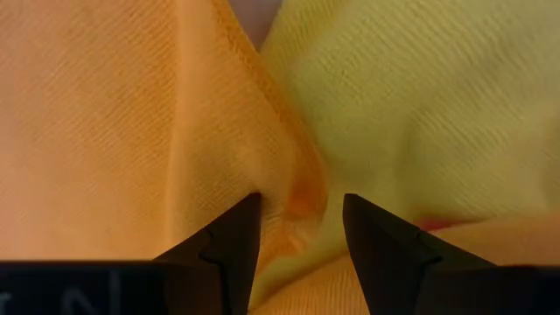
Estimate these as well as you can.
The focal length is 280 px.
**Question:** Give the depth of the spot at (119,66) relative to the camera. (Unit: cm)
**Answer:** 10.6

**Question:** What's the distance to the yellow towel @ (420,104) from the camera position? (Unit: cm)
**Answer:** 9.0

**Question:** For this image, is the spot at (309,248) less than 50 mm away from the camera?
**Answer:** Nope.

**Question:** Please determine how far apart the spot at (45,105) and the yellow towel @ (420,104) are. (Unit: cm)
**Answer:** 14.0

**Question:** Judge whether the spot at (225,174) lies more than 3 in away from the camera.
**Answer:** Yep.

